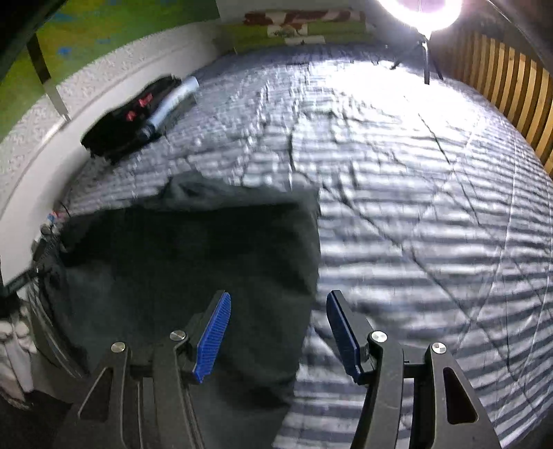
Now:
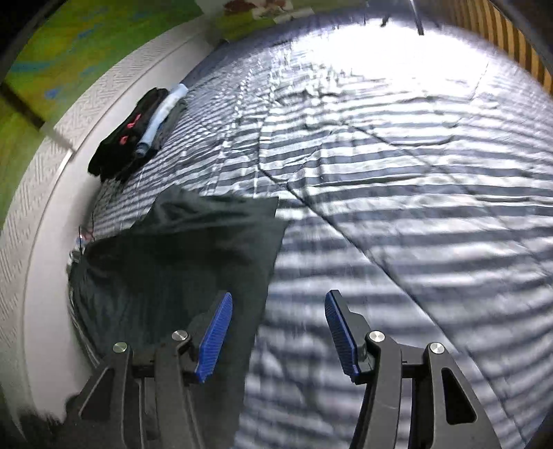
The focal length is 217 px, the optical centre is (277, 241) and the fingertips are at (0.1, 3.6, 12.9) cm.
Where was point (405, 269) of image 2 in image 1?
[430, 261]
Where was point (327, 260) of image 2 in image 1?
[368, 250]
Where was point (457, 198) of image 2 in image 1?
[458, 213]
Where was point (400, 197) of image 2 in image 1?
[419, 208]
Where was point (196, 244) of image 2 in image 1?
[226, 224]
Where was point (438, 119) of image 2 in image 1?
[443, 156]
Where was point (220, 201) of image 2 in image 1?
[250, 188]
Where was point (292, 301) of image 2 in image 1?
[340, 284]
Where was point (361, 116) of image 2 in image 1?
[383, 143]
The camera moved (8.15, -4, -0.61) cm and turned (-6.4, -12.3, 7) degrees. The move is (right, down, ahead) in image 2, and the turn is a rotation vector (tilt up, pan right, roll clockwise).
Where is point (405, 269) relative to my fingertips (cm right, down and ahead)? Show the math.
In image 1: (430, 261)
Lens distortion: too large to triangulate
Estimated depth ≈ 14.1 cm
Right of the camera ≈ 9.6 cm
Down from the camera ≈ 2.2 cm
From the fingertips = (right, down, depth) − fingertips = (9.6, 2.2, 14.1) − (0.1, 3.6, 12.9) = (9.5, -1.4, 1.2) cm
Would closing now pinch that exact spot? no
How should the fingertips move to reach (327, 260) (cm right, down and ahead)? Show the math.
In image 1: (368, 250)
Lens distortion: small
Without the rotation = (368, 250) rotated by (6.4, 12.3, -7) degrees = (429, 210)
Disparity in x = 429 − 327 = 102 px
Pixels from centre = 429 − 277 = 152 px
Depth = (focal length × move right − pixels from centre × move ahead) ÷ disparity = (217 × 8.15 − 152 × (-0.61)) ÷ 102 = (1768.55 − (-92.72)) ÷ 102 = 1861.27 ÷ 102 = 18.2 cm
Right of the camera ≈ 4.3 cm
Down from the camera ≈ 1.7 cm
From the fingertips = (right, down, depth) − fingertips = (4.3, 1.7, 18.2) − (0.1, 3.6, 12.9) = (4.2, -1.9, 5.3) cm
Would closing now pinch that exact spot? no
